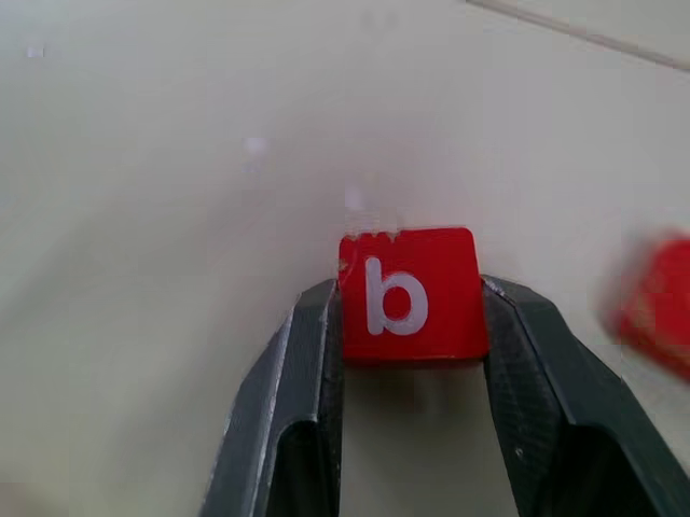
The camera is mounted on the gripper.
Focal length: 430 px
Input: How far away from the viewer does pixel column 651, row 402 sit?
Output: 85 millimetres
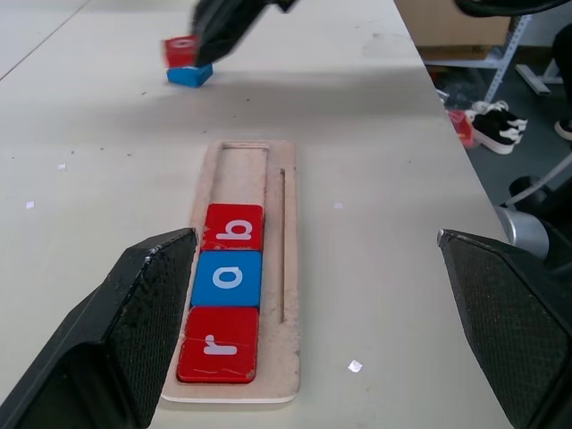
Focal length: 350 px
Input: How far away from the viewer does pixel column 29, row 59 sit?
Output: 317 millimetres
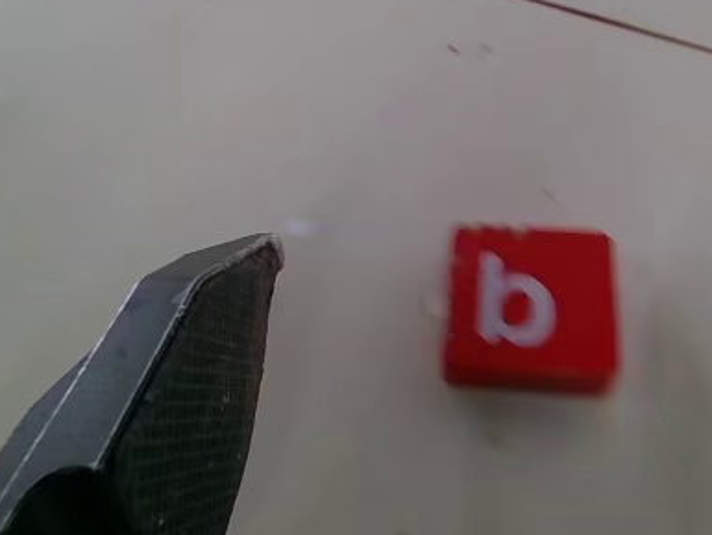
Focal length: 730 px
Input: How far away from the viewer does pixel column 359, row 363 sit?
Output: 121 millimetres
